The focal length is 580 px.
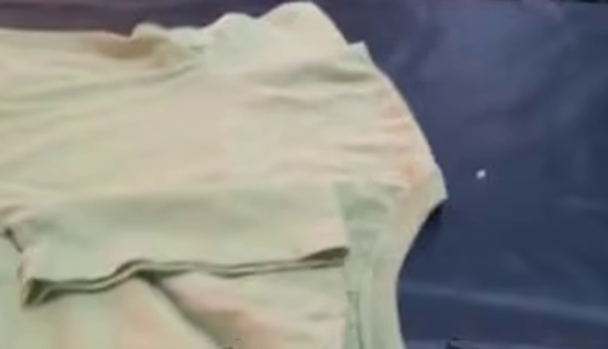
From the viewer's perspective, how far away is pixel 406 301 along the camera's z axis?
0.940ft

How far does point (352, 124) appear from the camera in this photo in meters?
0.41

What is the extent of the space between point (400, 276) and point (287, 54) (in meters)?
0.26

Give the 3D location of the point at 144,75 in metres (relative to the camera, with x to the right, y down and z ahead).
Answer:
(-0.130, -0.079, 0.478)

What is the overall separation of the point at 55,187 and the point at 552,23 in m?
0.44

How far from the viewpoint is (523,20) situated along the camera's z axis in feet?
1.74

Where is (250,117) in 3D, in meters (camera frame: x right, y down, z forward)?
(-0.038, -0.040, 0.421)

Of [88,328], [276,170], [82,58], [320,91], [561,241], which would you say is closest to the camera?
[88,328]

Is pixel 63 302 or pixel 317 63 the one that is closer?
pixel 63 302

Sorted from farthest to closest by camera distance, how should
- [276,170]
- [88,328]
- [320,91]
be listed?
[320,91], [276,170], [88,328]

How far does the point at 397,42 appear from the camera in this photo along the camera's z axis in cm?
50.6

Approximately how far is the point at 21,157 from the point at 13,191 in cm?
3.7

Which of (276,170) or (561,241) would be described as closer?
(561,241)

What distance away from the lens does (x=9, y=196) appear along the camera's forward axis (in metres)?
0.36

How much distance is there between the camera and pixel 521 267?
300 millimetres

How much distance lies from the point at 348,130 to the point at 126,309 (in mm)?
194

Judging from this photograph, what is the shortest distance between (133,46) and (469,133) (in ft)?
0.96

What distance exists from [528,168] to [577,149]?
43 mm

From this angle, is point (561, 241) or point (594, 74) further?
point (594, 74)

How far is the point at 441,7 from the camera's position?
0.56 m

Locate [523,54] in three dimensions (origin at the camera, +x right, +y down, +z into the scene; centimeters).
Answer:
(18.1, -9.8, 47.9)

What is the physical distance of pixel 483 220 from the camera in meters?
0.33

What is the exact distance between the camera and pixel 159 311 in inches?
11.12
